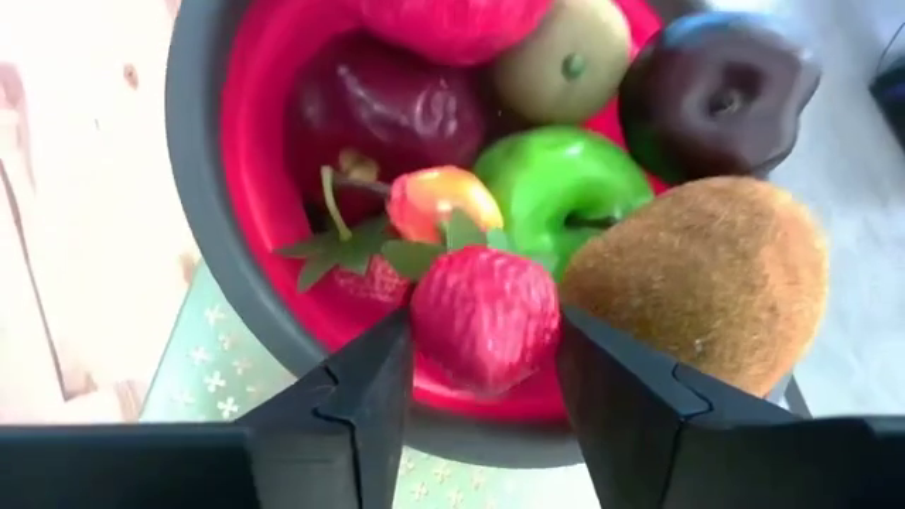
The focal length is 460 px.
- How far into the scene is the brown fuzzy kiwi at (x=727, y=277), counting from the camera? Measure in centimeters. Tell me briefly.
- 10.1 cm, roughly.
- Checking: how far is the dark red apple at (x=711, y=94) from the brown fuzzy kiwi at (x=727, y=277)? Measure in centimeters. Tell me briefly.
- Approximately 6.6 cm.
